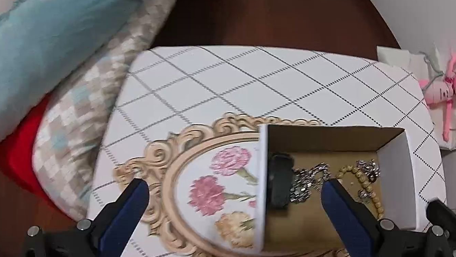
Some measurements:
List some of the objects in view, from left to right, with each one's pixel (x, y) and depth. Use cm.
1. black plastic object: [280, 176], 18.8 cm
2. open cardboard box: [305, 226], 20.8 cm
3. beaded bracelet: [367, 193], 21.4 cm

